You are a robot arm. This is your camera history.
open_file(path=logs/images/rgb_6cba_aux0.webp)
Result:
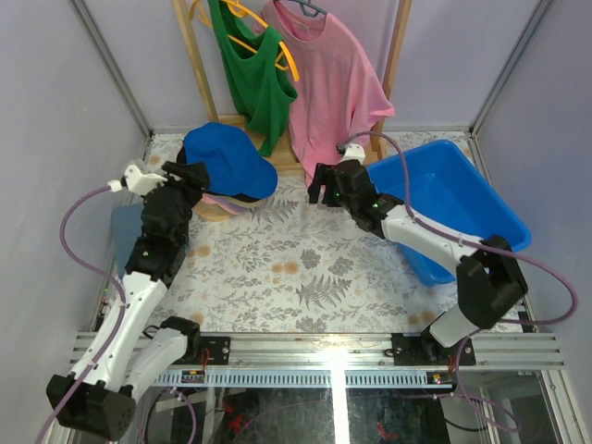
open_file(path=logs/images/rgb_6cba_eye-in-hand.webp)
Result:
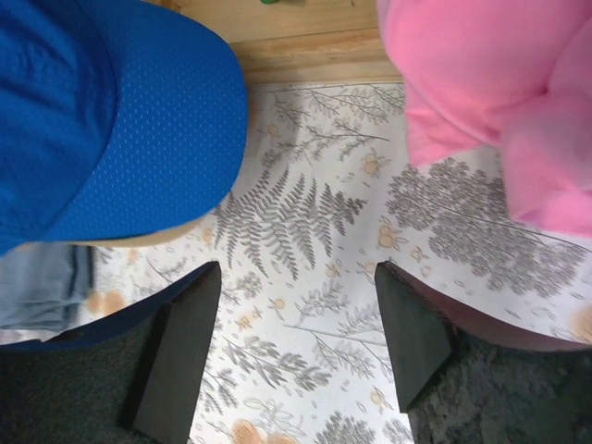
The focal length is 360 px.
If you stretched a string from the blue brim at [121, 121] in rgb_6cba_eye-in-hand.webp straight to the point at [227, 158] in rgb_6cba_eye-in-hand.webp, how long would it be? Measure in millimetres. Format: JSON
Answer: {"result_mm": 67}
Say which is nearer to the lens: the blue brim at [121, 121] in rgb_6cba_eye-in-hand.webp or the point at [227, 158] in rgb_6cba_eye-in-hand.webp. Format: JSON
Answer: {"result": "blue brim at [121, 121] in rgb_6cba_eye-in-hand.webp"}
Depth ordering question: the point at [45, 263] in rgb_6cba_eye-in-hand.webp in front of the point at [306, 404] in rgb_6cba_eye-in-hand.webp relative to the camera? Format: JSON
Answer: {"result": false}
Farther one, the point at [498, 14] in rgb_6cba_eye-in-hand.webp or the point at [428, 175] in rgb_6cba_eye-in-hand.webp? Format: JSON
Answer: {"result": "point at [428, 175] in rgb_6cba_eye-in-hand.webp"}
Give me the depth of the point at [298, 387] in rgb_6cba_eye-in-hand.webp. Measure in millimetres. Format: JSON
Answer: {"result_mm": 298}
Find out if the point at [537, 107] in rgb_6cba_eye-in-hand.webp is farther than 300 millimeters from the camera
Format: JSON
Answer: {"result": false}
